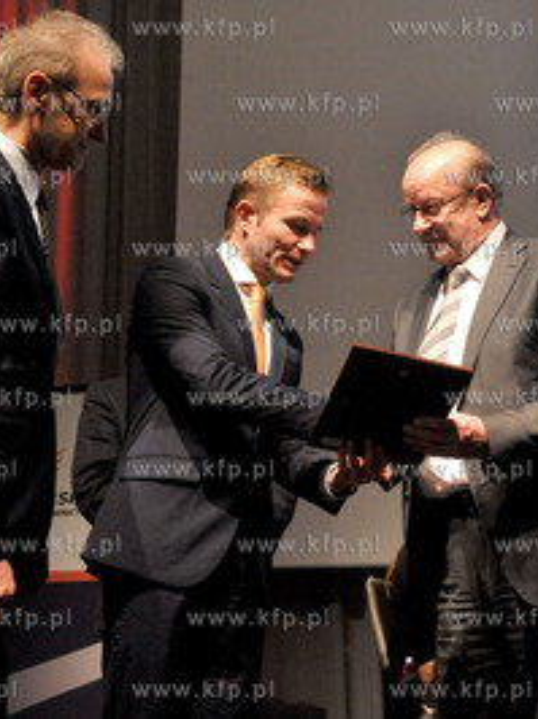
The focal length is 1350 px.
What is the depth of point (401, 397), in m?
2.52
